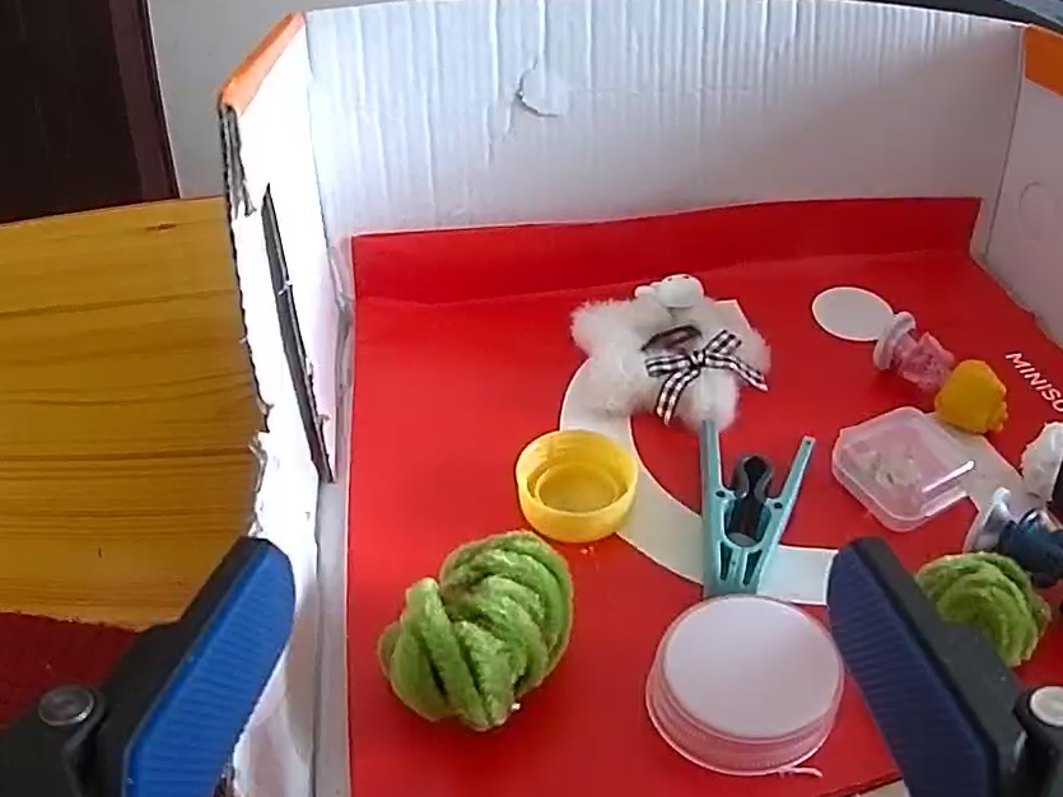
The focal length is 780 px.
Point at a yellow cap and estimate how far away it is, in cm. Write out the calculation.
Pixel: (574, 483)
Endpoints: (516, 487), (637, 487)
Apparent size = 637 - 516 = 121 px
Physical size ≈ 3.1 cm
Depth = focal length × physical size / apparent size = 780 × 3.1 / 121 = 20.0 cm
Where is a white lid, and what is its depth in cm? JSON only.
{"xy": [746, 680], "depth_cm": 13.8}
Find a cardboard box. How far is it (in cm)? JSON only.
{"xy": [661, 92], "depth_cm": 25.9}
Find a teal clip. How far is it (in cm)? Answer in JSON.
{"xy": [750, 512], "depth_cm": 18.5}
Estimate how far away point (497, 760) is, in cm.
13.5
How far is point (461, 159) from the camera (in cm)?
25.6
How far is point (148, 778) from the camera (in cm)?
6.1
